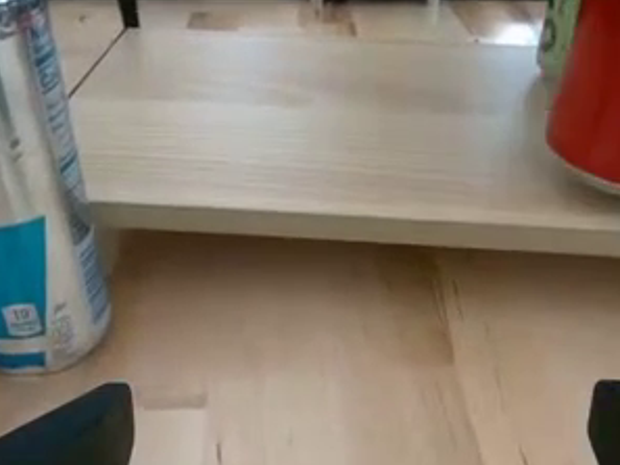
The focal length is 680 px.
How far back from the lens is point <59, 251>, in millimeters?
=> Approximately 222 millimeters
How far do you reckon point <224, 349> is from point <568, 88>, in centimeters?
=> Approximately 16.4 centimeters
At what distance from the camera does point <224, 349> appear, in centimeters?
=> Approximately 25.5 centimeters
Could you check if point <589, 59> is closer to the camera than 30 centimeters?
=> Yes
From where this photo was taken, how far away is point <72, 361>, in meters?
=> Approximately 0.245 meters
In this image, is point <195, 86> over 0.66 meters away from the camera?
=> No
